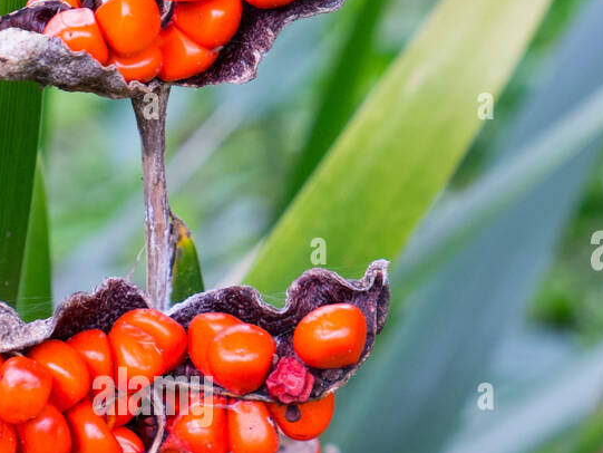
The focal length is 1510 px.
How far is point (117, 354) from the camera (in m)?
0.185
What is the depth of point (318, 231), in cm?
25.3
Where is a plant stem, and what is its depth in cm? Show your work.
Location: (155, 194)
Opposite edges: (151, 86), (162, 309)
Span in pixels = sqrt((162 - 151)^2 + (309 - 86)^2) = 223 px
Actual span: about 2.9 cm
Distance = focal length * actual span / span in pixels = 1510 * 2.9 / 223 = 19.6 cm
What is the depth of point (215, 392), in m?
0.188
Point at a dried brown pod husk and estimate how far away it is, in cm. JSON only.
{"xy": [86, 75], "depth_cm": 17.7}
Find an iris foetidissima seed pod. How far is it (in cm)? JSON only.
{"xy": [178, 439], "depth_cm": 18.8}
